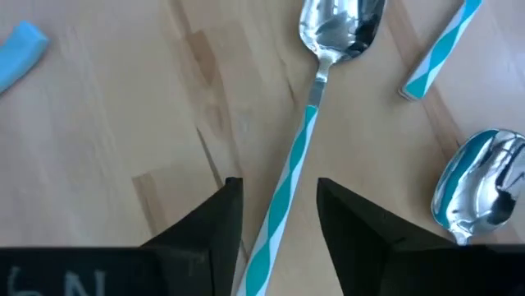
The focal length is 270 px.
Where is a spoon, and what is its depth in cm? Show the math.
Pixel: (481, 181)
Opposite edges: (455, 237), (508, 131)
Span in the image = sqrt((508 - 455)^2 + (237 - 131)^2) = 119 px
Real span: about 5.7 cm
Distance from the camera = focal length * real span / span in the image = 270 * 5.7 / 119 = 12.9 cm
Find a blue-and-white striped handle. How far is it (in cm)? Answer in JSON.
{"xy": [414, 90], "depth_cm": 13.6}
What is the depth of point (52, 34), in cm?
15.0
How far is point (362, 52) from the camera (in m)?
0.139
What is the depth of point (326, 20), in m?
0.131
